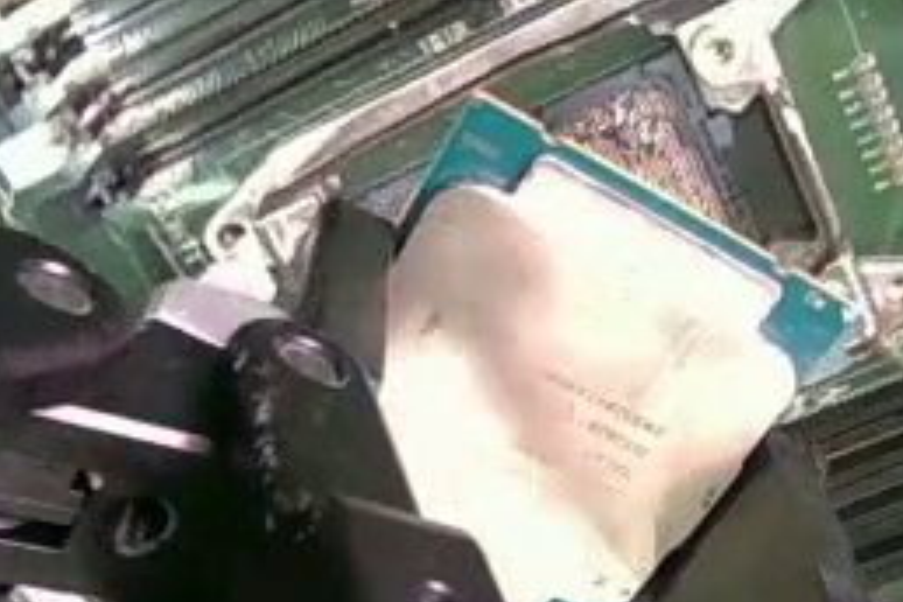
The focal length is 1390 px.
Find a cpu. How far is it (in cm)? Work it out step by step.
Position in the image: (603, 351)
Endpoints: (390, 290), (728, 482)
Size in pixels = sqrt((728 - 390)^2 + (482 - 290)^2) = 389 px
True size ≈ 4.2 cm
Distance from the camera = focal length * true size / size in pixels = 1390 * 4.2 / 389 = 15.0 cm
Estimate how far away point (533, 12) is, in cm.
20.7
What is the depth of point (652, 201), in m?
0.140
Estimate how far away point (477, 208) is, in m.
0.137
